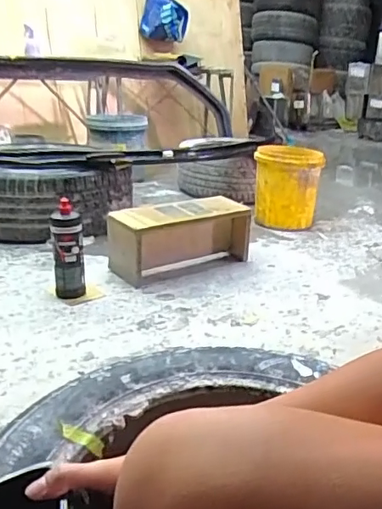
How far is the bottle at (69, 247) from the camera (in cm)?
148.5
